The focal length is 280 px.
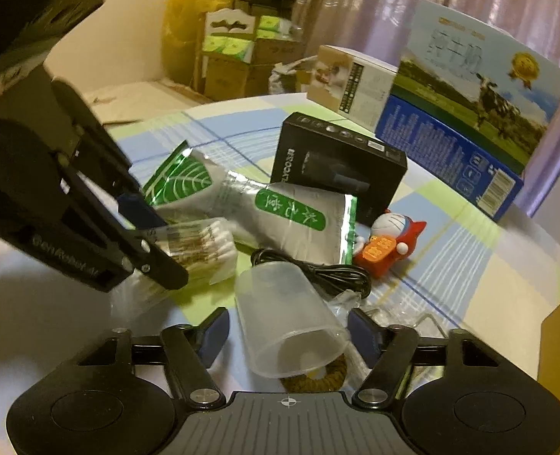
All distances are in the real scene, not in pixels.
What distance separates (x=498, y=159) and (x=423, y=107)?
15.5 centimetres

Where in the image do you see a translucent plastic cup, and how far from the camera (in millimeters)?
(289, 324), 119 millimeters

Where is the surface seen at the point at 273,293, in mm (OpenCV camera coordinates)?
(-3, 31, 134)

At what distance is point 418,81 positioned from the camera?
1.331 feet

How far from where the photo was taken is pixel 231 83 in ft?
3.661

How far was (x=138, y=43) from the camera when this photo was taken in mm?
1219

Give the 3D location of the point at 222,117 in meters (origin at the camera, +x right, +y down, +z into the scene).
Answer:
(-0.093, -0.179, 0.436)

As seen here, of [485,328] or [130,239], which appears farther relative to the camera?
[485,328]

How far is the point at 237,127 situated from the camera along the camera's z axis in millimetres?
416

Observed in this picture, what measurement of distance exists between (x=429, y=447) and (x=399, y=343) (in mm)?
47

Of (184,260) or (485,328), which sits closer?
(184,260)

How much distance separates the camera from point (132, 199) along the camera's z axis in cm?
16.3

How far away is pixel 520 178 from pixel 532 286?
0.169 m

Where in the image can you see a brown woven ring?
[316, 382]

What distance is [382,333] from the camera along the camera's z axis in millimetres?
95

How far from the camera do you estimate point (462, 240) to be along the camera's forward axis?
1.048 feet

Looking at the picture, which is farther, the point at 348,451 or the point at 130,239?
the point at 130,239

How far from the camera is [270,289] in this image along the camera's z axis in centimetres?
13.7

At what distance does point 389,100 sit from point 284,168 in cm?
30.5
